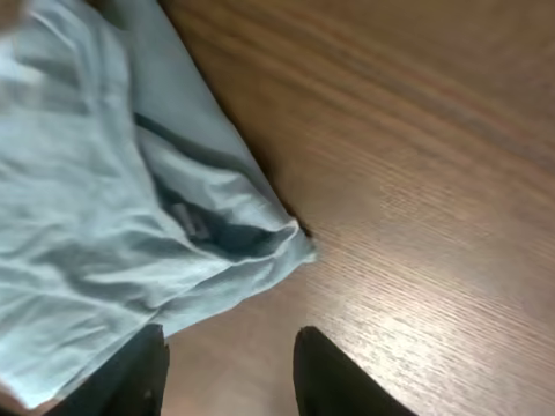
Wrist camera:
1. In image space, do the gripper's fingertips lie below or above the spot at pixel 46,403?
above
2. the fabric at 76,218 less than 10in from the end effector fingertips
yes
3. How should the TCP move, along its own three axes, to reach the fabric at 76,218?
3.5in left, 1.0in down and 4.8in forward
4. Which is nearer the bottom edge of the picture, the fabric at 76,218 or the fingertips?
the fingertips
